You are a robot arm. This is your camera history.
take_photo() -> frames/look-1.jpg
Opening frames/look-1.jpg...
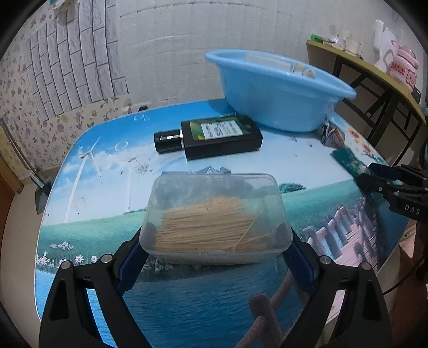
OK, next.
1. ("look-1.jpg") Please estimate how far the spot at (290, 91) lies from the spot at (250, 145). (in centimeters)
Just about 8cm.
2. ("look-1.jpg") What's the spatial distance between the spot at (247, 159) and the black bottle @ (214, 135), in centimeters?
Best guess: 5cm.
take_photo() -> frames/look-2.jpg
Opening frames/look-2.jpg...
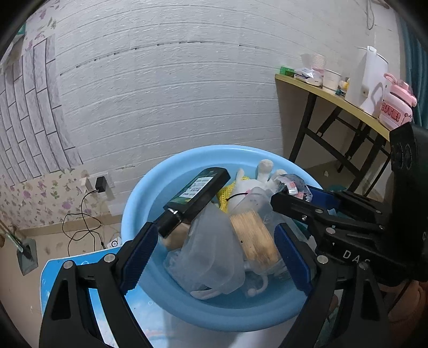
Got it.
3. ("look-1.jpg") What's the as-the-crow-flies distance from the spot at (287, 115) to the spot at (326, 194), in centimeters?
roughly 11cm
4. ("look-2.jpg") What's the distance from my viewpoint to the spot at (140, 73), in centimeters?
Its depth is about 43cm.
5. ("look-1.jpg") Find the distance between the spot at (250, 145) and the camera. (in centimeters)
The spot at (250, 145) sits about 18cm away.
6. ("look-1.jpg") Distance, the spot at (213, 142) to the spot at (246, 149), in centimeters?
Close to 4cm.
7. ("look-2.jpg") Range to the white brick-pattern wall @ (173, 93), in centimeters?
53cm from the camera.
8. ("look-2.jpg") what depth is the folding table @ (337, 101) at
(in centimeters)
Estimated at 37cm.
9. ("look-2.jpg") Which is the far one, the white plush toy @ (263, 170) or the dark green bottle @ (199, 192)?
That would be the white plush toy.
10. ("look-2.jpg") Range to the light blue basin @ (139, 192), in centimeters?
The depth is 18cm.
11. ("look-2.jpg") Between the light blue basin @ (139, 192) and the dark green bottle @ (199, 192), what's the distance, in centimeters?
It's about 7cm.
